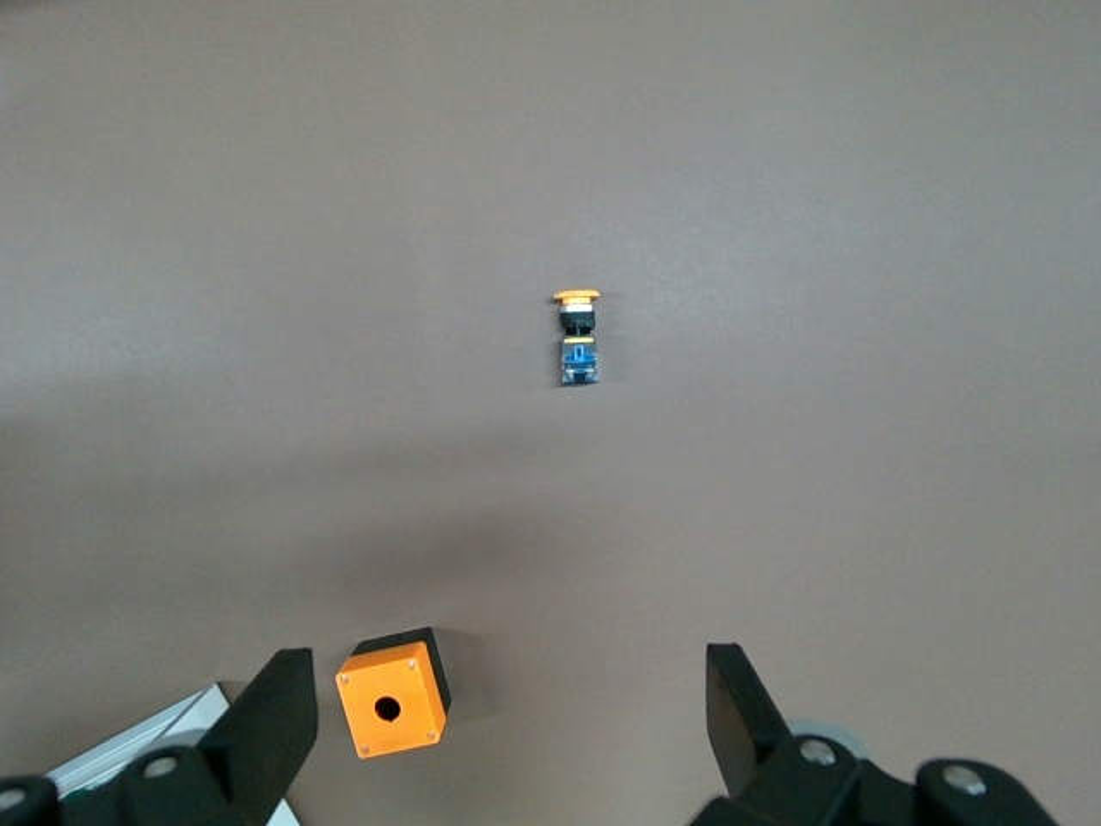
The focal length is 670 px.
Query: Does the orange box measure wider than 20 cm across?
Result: No
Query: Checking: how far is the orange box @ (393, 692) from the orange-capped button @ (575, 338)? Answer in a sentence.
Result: It comes to 33.2 cm.
